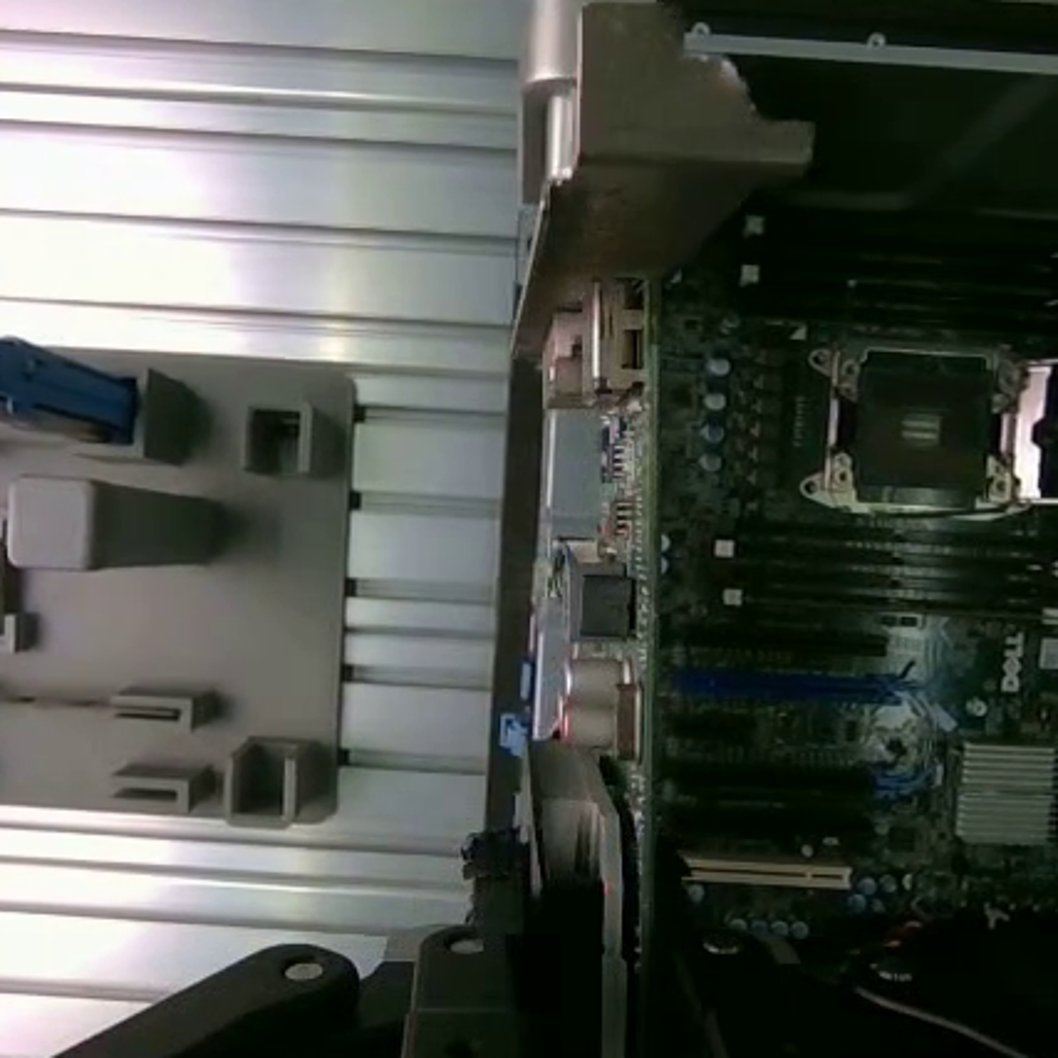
A gripper closing on the small silver heatsink needs an opening of about 4.4cm.
From the lens, the motherboard is about 42.4cm away.
